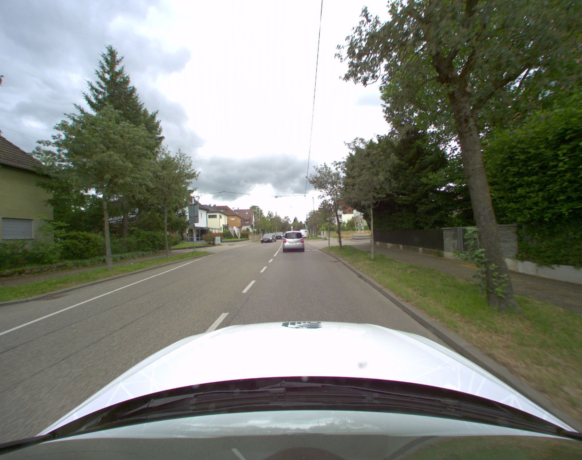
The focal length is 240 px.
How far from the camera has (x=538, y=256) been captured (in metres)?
5.75

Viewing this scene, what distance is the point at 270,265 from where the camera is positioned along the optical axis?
10765 millimetres

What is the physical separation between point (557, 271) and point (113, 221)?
22997 millimetres

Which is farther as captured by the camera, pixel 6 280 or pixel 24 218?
pixel 24 218

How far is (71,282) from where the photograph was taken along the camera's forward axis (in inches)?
344

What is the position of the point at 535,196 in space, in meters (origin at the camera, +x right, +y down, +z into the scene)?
(5.63, -0.76, 5.35)

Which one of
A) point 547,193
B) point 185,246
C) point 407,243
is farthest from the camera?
point 185,246

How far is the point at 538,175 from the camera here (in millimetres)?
5280

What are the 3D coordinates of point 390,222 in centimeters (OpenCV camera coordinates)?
(644, -45, 1525)

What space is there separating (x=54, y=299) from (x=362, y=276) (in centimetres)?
878

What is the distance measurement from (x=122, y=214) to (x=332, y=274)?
1850cm

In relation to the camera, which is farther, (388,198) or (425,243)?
(388,198)

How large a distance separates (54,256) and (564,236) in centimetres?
1851

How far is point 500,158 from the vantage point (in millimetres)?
6235

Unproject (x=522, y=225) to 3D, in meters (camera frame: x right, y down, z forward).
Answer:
(6.14, -0.12, 6.15)

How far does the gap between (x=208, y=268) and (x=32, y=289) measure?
5.38 m

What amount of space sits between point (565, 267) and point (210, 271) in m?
10.5

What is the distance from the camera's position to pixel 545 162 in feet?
16.8

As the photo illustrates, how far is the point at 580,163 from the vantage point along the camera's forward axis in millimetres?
4418

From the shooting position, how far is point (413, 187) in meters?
11.1

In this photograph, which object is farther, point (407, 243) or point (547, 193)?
point (407, 243)

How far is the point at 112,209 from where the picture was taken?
17.1 metres

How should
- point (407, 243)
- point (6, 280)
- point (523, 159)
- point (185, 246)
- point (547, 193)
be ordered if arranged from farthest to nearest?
point (185, 246) > point (407, 243) > point (6, 280) > point (523, 159) > point (547, 193)
